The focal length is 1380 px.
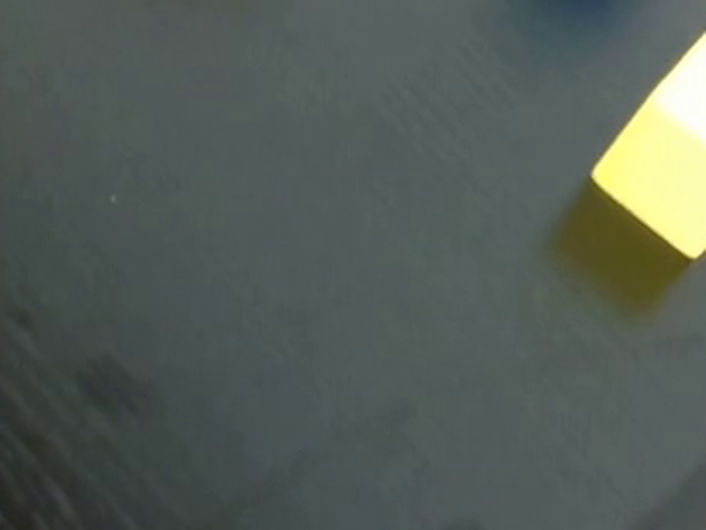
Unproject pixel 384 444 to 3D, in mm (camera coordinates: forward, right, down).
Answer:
(318, 7, 42)

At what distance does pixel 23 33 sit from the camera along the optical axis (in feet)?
1.13

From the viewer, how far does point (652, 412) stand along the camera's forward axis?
35.0 centimetres

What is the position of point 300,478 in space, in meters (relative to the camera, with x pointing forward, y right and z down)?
(0.307, -0.012, 0.048)

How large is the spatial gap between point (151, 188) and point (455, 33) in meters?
0.11

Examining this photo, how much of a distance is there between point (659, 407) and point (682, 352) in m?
0.02

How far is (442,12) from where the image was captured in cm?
39.3

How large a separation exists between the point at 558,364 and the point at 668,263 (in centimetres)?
4.9

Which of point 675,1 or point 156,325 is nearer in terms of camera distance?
point 156,325

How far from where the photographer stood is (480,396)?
13.21 inches

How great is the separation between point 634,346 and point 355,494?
0.09 metres

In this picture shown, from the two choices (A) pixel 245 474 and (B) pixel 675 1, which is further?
(B) pixel 675 1

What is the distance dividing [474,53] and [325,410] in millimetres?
124

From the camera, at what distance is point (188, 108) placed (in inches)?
13.72

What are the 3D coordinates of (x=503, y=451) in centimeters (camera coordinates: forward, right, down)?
(33.0, 3.6, 4.5)

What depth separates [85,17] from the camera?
35.2 cm

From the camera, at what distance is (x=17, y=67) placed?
0.34 metres

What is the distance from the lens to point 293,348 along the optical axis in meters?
0.32

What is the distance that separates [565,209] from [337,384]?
0.294 ft

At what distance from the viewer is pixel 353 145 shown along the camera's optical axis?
359 millimetres
